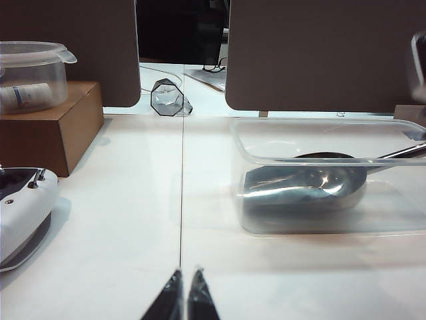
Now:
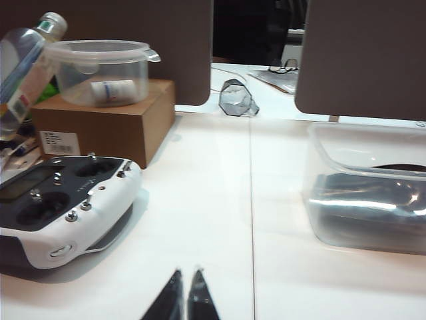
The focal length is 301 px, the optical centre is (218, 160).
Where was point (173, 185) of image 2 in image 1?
[99, 191]
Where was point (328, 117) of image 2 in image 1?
[258, 112]
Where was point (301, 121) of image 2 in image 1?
[233, 117]
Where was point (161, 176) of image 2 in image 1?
[86, 183]
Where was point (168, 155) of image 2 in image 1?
[94, 160]
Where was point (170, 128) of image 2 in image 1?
[98, 131]
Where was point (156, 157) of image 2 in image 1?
[81, 163]
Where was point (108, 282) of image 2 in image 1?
[23, 300]
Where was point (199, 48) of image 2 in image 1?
[123, 48]
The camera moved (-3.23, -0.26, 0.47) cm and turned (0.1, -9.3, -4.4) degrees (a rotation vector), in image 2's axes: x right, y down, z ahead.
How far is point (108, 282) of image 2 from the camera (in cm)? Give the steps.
Same point in image 1: (23, 300)
Lens distortion: small
Corrected for the turn = (23, 300) rotated by (-0.1, 9.3, 4.4) degrees = (77, 276)
Parallax in x = 77 − 108 = -31 px
Pixels from centre = 77 − 218 = -141 px
Depth = (focal length × move right − pixels from centre × move ahead) / parallax = (301 × (-3.23) − (-141) × 0.47) / (-31) = (-972.23 − (-66.27)) / (-31) = -905.96 / (-31) = 29.2 cm
